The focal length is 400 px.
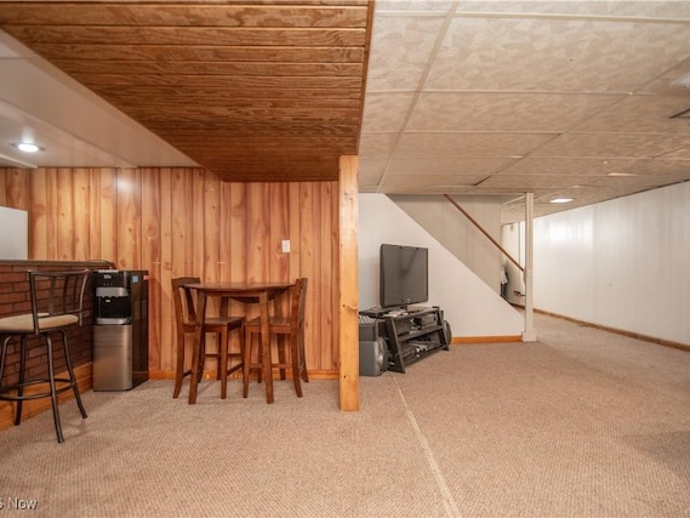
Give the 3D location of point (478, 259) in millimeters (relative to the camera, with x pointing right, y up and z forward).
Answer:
(2156, 1, 6358)

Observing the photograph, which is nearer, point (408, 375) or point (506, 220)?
point (408, 375)

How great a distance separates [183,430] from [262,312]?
0.95 metres

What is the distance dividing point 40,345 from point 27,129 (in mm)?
1550

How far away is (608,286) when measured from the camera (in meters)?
6.11

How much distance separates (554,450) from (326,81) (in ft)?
7.54

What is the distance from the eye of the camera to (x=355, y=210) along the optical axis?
2878 millimetres

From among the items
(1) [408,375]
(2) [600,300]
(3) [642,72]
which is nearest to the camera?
(3) [642,72]

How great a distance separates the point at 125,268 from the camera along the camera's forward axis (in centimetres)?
388

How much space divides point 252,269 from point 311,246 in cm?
60

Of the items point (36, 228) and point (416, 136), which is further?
point (36, 228)

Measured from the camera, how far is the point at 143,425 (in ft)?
8.78

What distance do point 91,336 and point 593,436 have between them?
394 cm

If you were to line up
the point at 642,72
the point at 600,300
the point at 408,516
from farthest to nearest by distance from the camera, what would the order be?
the point at 600,300 → the point at 642,72 → the point at 408,516

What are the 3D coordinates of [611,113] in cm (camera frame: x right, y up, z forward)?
(177, 97, 259)

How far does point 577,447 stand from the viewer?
224 centimetres

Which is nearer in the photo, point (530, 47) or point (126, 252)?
point (530, 47)

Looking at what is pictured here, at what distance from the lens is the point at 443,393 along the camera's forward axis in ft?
10.7

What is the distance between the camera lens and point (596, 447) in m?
2.24

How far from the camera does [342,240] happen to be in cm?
291

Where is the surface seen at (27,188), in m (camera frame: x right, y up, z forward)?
(-2.99, 0.66, 3.86)

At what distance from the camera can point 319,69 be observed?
1.70 metres

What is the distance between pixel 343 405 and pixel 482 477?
1.15 metres
